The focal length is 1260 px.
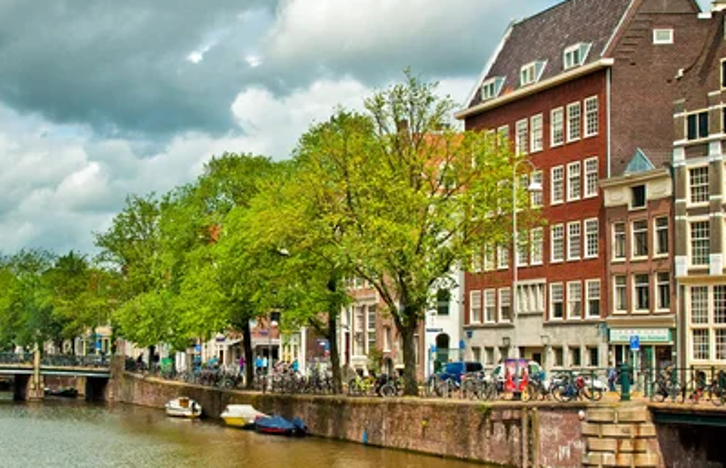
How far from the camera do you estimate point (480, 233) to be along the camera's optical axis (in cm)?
6130

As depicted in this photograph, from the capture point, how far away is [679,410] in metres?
45.0

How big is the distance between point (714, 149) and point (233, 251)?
31056mm

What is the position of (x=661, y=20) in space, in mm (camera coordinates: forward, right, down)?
(74776, 17475, -12482)

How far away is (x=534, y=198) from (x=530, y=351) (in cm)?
953

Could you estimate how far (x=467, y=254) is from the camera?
60234mm

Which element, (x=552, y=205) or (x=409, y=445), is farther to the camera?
(x=552, y=205)

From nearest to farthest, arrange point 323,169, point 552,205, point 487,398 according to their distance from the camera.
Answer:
point 487,398 < point 323,169 < point 552,205

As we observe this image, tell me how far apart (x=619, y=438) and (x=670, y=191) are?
22898mm

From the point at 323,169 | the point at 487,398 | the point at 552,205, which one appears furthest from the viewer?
the point at 552,205

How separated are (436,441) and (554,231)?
24.5 meters

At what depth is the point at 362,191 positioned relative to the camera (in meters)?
62.9

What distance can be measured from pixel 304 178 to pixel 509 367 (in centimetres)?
1442

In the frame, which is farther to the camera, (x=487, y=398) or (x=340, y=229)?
(x=340, y=229)

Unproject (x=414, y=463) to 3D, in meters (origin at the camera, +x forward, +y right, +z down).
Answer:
(53.88, 2.21, 9.80)

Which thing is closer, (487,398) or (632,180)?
(487,398)

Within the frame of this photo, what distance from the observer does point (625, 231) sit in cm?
7048

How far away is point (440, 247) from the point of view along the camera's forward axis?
6177 cm

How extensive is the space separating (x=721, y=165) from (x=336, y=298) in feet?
74.3

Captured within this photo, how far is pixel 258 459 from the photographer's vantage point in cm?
5744

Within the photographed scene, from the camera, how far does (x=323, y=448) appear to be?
61885 millimetres

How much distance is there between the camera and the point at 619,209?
70.9 meters

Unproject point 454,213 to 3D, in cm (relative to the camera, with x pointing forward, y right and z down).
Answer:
(6116, 442, -100)
